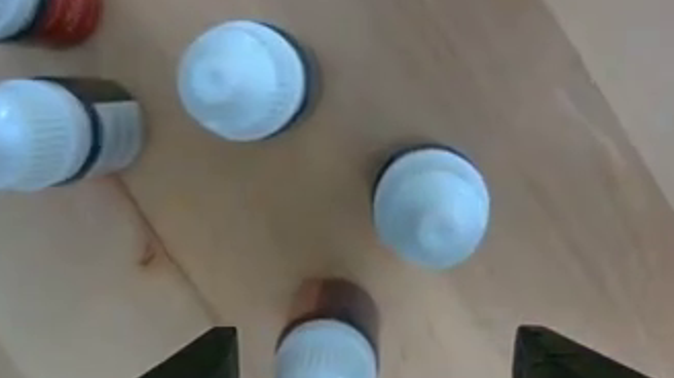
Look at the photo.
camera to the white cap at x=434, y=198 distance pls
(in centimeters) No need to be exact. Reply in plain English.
Judging by eye, the white cap at x=434, y=198 is 9 cm from the camera.

